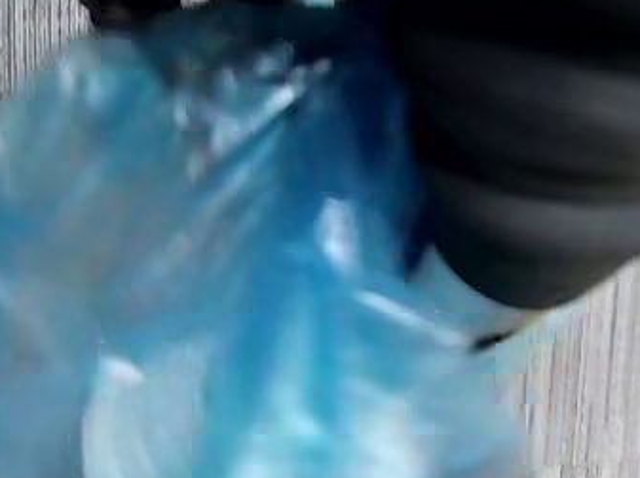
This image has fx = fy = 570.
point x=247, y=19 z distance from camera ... 0.08 m
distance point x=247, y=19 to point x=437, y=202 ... 0.03 m
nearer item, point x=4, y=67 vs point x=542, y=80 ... Point x=542, y=80
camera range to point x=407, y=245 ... 0.07 m
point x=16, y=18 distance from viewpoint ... 0.52 m
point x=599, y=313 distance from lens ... 0.76 m
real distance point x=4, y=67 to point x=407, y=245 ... 0.55 m
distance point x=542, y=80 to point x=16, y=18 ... 0.57 m
